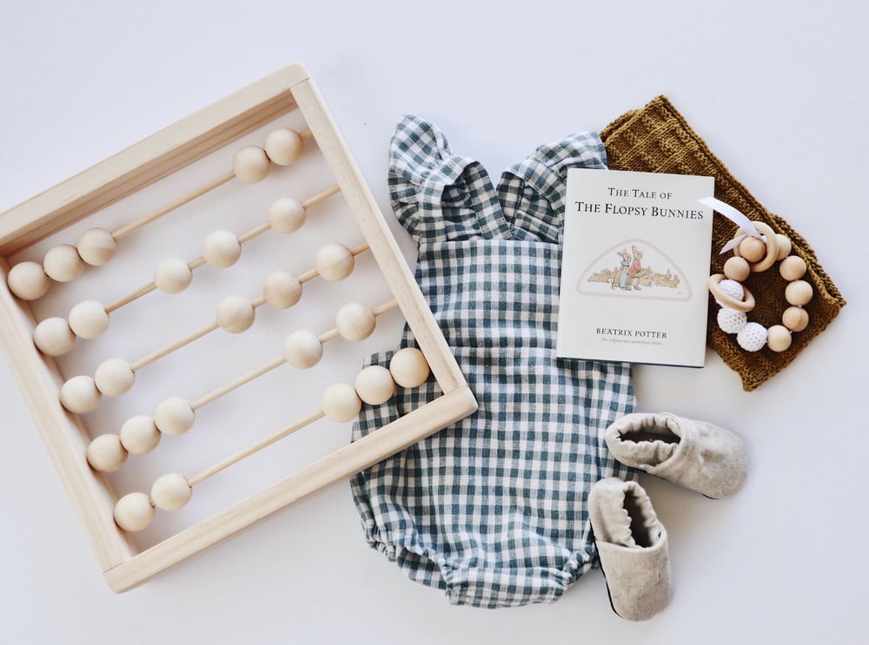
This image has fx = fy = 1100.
Q1. How distant is the white book cover seen at (634,267) from the surface at (719,168)? Tell me briefly.
A1. Roughly 0.101 metres.

Q2. What is the depth value of the beaded teether seen at (745,299)? Tell me briefly.
A2. Its depth is about 0.831 metres.

Q3. What's the distance to the surface at (49,288) from the camera position? Tell me briefly.
A3. Roughly 0.863 metres from the viewpoint.

Q4. What distance separates the white book cover seen at (634,267) from the camera? Tell me briefly.
A4. Depth: 0.846 metres.

